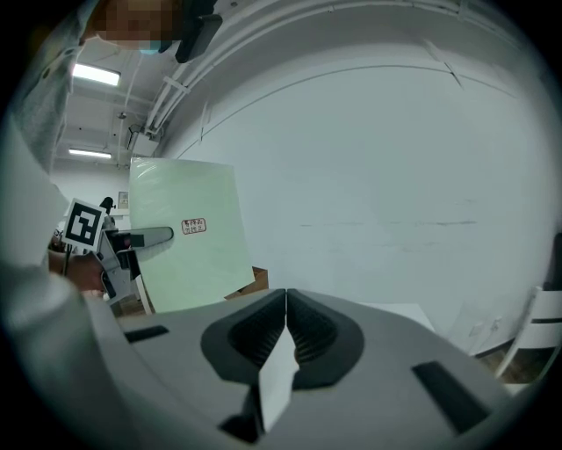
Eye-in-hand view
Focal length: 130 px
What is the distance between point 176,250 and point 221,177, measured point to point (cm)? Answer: About 19.1 centimeters
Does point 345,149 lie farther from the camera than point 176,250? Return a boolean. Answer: True
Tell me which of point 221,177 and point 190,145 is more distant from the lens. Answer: Point 190,145
